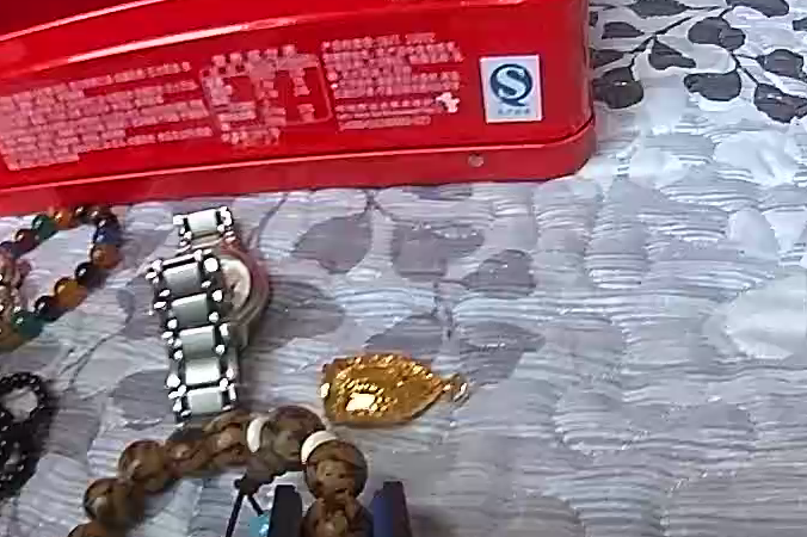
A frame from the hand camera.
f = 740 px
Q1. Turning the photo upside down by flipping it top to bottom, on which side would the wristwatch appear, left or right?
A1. Left

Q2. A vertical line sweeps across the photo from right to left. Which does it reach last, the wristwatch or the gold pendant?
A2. The wristwatch

